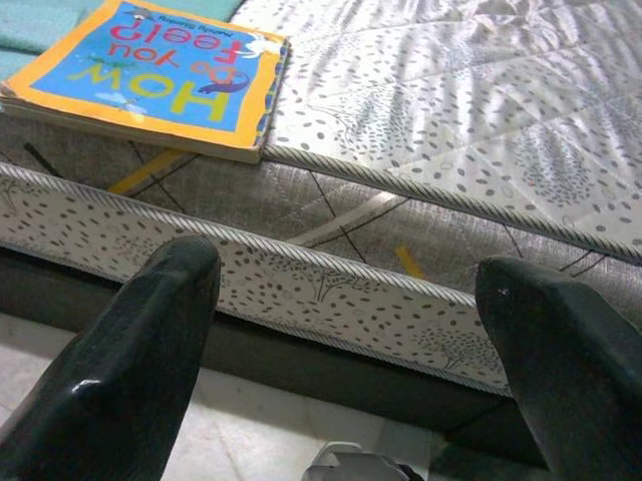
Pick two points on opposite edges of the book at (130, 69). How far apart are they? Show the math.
Actual size ≈ 17.2 cm
Edges: (46, 51), (274, 100)
Size in the image = √((274 - 46)² + (100 - 51)²) = 233 px
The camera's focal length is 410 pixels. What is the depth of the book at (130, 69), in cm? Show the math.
Depth = focal length × actual size / size in the image = 410 × 17.2 / 233 = 30.3 cm
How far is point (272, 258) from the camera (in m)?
0.33
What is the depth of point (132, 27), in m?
0.35
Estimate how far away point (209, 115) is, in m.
0.29
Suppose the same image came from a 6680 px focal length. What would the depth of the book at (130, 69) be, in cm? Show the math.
Depth = focal length × actual size / size in the image = 6680 × 17.2 / 233 = 493.1 cm
